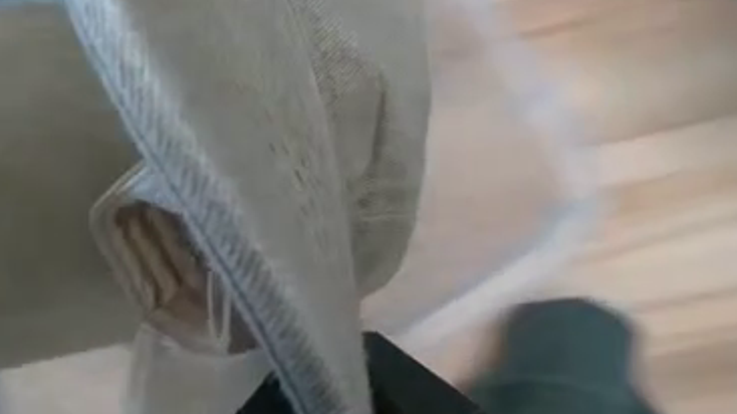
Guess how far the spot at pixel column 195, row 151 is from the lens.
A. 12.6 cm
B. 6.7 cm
B
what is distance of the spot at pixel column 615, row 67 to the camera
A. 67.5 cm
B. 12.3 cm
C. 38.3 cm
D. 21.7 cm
C
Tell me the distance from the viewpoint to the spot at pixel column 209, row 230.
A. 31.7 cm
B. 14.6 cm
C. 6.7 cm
C
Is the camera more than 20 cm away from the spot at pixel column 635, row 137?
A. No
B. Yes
B
